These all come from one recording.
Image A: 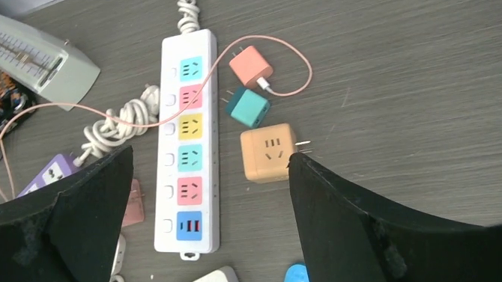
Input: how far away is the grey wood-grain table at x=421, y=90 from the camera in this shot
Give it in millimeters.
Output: 369 mm
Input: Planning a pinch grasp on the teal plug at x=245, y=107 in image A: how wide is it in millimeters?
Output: 48 mm
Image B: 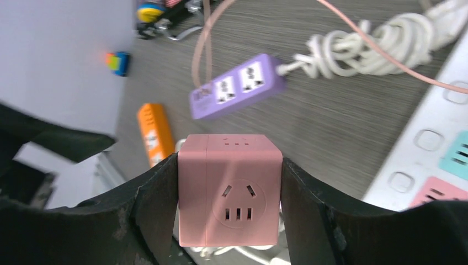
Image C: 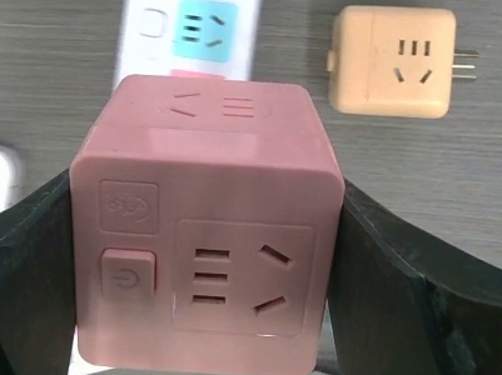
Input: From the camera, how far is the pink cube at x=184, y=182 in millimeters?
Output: 111 mm
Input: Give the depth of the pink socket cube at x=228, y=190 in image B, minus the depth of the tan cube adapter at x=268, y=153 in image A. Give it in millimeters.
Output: -221 mm
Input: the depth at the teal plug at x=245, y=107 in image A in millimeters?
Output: 413 mm
